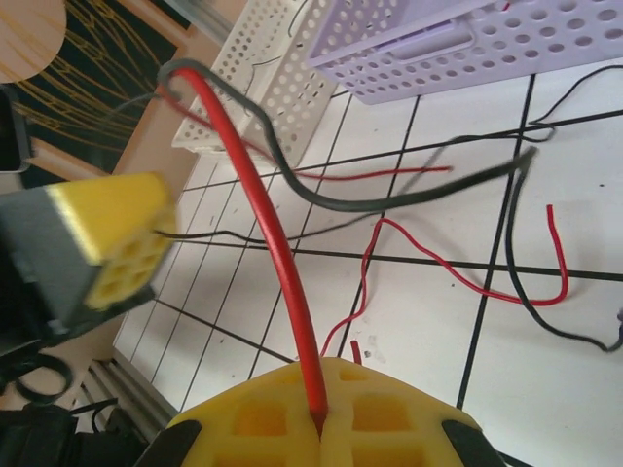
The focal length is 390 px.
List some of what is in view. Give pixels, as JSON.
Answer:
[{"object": "red floppy cable", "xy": [279, 263]}]

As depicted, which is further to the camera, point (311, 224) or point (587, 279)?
point (311, 224)

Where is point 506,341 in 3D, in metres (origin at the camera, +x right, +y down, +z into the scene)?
(0.109, 0.058, 0.213)

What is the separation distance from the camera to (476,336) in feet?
0.741

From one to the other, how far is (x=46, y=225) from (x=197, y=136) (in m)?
0.501

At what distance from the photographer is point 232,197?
55.5 centimetres

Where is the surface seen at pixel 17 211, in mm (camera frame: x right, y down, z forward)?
(-113, -10, 146)

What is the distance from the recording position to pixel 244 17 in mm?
624

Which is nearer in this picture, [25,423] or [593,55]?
[593,55]

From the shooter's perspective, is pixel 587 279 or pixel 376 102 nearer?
pixel 587 279

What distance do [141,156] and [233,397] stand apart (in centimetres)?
77.3

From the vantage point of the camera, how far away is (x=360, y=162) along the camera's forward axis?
0.373m

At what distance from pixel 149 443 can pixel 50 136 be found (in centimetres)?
53.6

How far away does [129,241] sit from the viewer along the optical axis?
14.6cm

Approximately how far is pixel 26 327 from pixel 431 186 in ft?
0.869

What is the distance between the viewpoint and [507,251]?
23.3 cm

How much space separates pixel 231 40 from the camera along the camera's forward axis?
618 mm

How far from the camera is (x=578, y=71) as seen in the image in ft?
0.812
